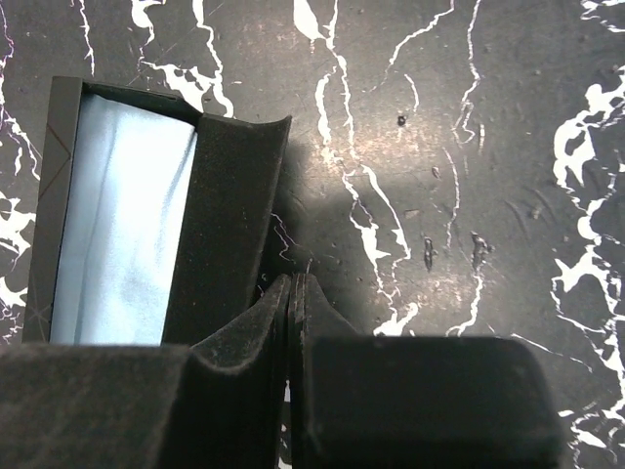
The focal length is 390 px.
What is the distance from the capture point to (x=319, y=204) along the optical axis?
166 millimetres

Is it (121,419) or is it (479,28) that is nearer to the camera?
(121,419)

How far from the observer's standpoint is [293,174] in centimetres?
16.5

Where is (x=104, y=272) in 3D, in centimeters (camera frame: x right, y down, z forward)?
(-8.5, 1.4, 15.6)

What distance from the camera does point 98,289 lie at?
156mm

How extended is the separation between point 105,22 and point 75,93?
47 millimetres

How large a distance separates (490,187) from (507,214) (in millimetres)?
14

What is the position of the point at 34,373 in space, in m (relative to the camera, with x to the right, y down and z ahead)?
(-0.023, 0.011, 0.032)

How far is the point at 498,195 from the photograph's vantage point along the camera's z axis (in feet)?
0.530

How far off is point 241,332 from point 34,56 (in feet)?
0.541

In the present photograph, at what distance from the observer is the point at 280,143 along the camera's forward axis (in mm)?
148

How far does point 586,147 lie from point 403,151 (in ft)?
0.248

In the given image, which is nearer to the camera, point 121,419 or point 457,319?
point 121,419

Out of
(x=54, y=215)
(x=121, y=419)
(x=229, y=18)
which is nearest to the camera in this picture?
(x=121, y=419)

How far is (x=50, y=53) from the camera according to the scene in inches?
6.48

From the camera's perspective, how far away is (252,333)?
0.283 feet

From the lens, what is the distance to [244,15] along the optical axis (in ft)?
0.522
